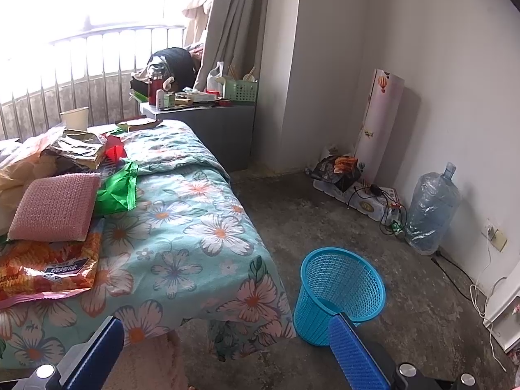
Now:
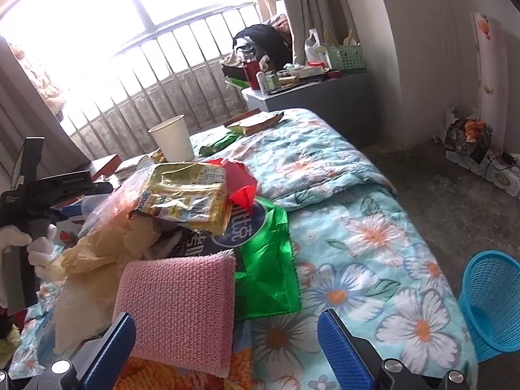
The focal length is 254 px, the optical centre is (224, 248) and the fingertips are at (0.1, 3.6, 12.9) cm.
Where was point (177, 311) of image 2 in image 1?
[61, 199]
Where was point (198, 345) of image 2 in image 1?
[71, 216]
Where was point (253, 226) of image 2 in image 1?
[116, 170]
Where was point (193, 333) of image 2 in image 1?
[69, 209]
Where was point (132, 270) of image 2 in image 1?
[36, 182]
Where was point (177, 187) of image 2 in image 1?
[74, 142]
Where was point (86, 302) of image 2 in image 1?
out of view
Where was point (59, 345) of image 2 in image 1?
out of view
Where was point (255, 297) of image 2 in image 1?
[108, 202]
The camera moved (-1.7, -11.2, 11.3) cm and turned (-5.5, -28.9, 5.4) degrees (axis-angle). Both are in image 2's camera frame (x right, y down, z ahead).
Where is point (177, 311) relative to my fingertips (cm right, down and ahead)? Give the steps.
In image 1: (61, 199)
Lens distortion: large, but it has little effect on this depth
With the camera's turn undone = (61, 199) rotated by (5.5, 28.9, -5.4) degrees = (201, 191)
Shift in y = 191 - 311 = -120 px
Pixels from centre = 191 - 248 = -57 px
Depth = (focal length × move down - pixels from centre × move ahead) / shift = (254 × (-11.2) - (-57) × 11.3) / (-120) = (-2844.8 - (-644.1)) / (-120) = -2200.7 / (-120) = 18.3 cm
Right of the camera = (x - centre x) × depth / focal length = (177 - 224) × 18.3 / 254 = -3.4 cm
Down from the camera = (y - centre y) × depth / focal length = (311 - 248) × 18.3 / 254 = 4.5 cm
Offset = (right, down, depth) - fingertips = (-3.4, 4.5, 18.3) - (0.1, 3.6, 12.9) = (-3.5, 0.9, 5.4) cm
Would closing now pinch that exact spot? no
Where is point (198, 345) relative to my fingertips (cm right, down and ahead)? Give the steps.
In image 1: (71, 216)
Lens distortion: large, but it has little effect on this depth
With the camera's turn undone = (71, 216) rotated by (5.5, 28.9, -5.4) degrees = (210, 204)
Shift in y = 204 - 345 = -141 px
Pixels from centre = 204 - 248 = -44 px
Depth = (focal length × move down - pixels from centre × move ahead) / shift = (254 × (-11.2) - (-44) × 11.3) / (-141) = (-2844.8 - (-497.2)) / (-141) = -2347.6 / (-141) = 16.6 cm
Right of the camera ≈ -1.8 cm
Down from the camera ≈ 6.7 cm
Offset = (right, down, depth) - fingertips = (-1.8, 6.7, 16.6) - (0.1, 3.6, 12.9) = (-1.9, 3.1, 3.7) cm
Would closing now pinch that exact spot? no
